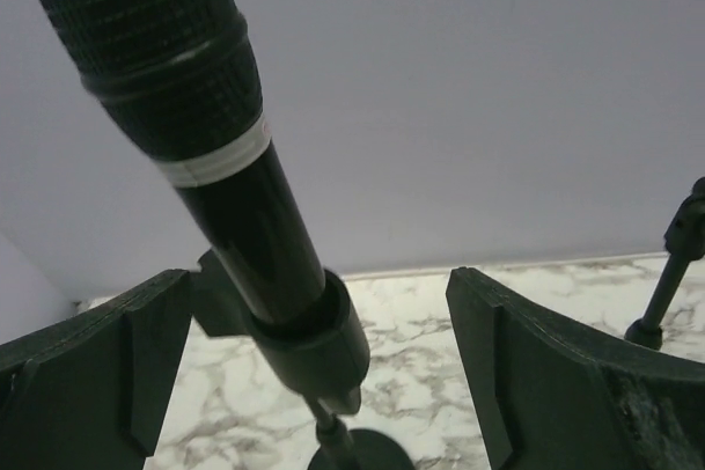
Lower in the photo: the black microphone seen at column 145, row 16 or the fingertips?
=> The fingertips are lower in the photo.
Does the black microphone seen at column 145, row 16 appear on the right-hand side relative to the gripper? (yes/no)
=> No
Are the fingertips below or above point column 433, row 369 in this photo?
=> The fingertips appear above point column 433, row 369 in the photo.
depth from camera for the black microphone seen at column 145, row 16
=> The black microphone seen at column 145, row 16 sits about 101 mm away.
